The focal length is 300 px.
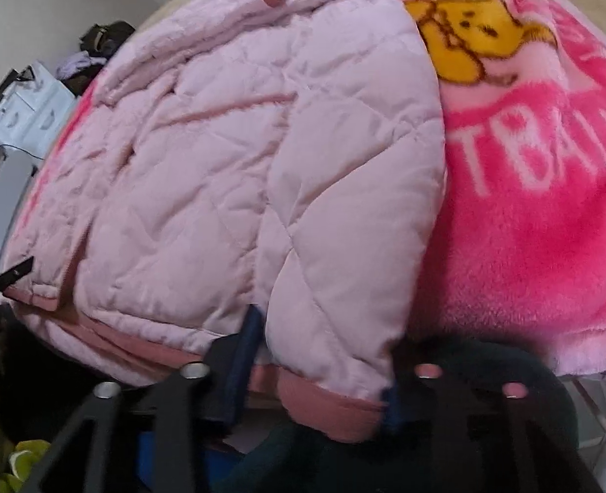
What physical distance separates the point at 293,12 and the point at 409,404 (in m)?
0.36

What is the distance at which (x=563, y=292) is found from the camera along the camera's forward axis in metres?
0.09

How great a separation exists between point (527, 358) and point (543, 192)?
0.07 meters

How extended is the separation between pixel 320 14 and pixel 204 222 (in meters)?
0.24

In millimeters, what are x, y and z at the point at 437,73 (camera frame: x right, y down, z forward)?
(98, -127, 179)

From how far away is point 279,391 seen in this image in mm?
104

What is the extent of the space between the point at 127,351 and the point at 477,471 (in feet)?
0.65

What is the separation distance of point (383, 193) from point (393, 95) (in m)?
0.07

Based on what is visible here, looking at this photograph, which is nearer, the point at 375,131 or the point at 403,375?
the point at 403,375

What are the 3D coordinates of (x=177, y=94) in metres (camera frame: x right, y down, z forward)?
(-0.131, -0.155, 0.264)

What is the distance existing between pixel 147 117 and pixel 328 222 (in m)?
0.27

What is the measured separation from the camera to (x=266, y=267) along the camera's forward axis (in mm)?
127

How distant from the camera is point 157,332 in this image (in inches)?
5.77

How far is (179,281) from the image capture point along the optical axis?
0.14 m

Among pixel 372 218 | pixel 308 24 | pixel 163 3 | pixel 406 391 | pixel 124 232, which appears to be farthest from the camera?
pixel 163 3

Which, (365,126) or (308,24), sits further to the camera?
(308,24)

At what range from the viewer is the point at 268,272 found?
12.5 cm

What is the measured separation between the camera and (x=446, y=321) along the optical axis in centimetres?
10.9

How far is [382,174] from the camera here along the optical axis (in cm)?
11.3

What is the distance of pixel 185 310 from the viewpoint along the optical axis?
138mm

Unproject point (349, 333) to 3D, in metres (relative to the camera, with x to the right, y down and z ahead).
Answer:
(0.014, 0.027, 0.091)

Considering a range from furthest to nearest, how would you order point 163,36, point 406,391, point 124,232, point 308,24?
1. point 163,36
2. point 308,24
3. point 124,232
4. point 406,391
